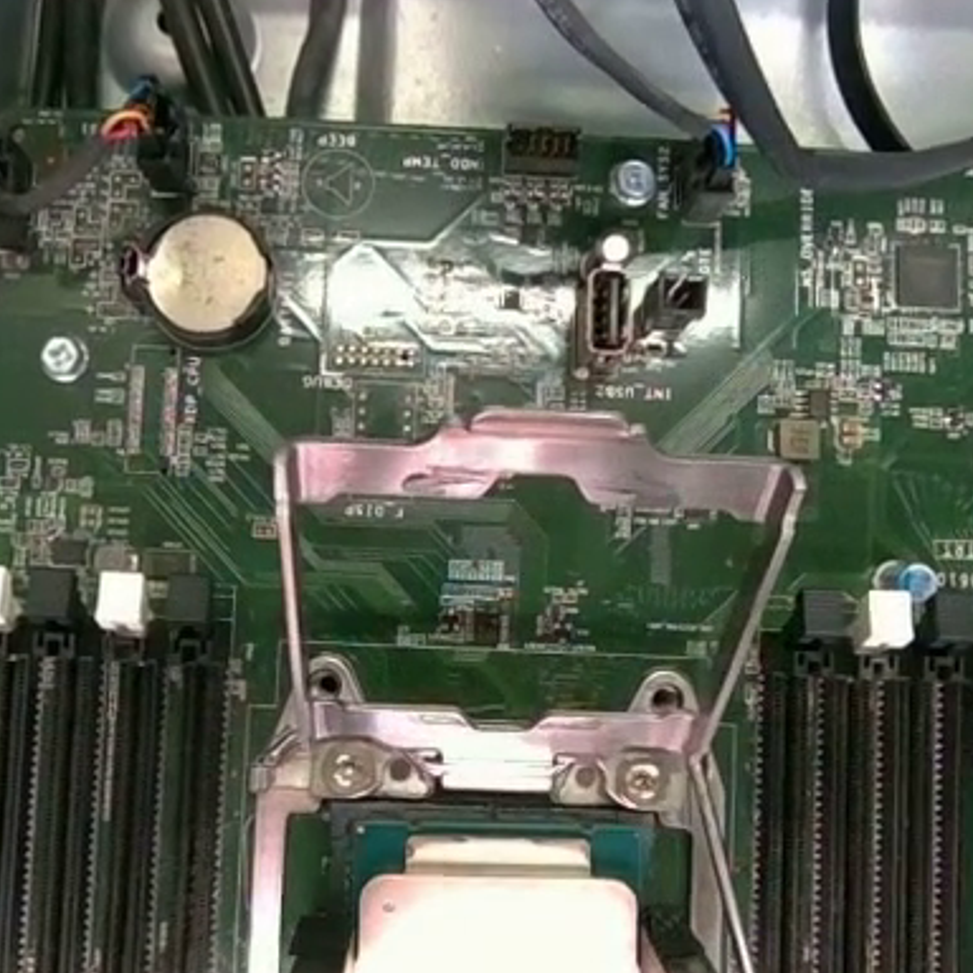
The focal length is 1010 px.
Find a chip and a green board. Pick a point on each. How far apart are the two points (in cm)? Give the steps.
Chip: at (926, 264), depth: about 17.3 cm
Green board: at (857, 338), depth: about 17.2 cm
Difference across the image: about 1.8 cm
Depth difference = 17.3 - 17.2 = 0.1 cm
Distance = sqrt(difference across the image^2 + depth difference^2) = sqrt(1.8^2 + 0.1^2) = 1.8 cm
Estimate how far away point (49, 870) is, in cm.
15.9
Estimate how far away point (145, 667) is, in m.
0.160
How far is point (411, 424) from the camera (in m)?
0.169
